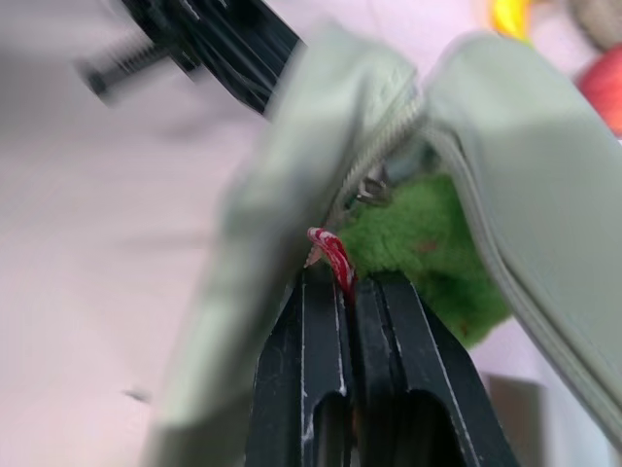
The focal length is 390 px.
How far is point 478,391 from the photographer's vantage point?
0.060 meters

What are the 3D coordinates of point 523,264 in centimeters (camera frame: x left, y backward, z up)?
(-4.4, -7.7, -0.6)

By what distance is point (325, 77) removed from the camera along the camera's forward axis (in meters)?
0.093

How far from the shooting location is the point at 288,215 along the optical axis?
0.321 ft

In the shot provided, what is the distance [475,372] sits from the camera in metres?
0.063

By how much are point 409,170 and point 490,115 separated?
0.94 inches

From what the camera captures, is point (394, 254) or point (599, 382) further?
point (394, 254)

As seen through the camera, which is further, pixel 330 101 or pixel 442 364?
pixel 330 101

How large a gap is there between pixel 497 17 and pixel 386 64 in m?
0.375

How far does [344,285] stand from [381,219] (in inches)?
0.78

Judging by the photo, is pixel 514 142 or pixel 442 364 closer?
pixel 442 364

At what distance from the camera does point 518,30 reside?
37.6 centimetres

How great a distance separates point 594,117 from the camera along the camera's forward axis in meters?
0.090

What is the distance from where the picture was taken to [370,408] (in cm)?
6.1

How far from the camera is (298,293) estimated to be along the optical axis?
75mm

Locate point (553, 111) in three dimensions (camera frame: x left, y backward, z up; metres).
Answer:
(-0.060, -0.091, 0.030)

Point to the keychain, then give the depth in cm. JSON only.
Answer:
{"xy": [428, 247], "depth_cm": 8.8}
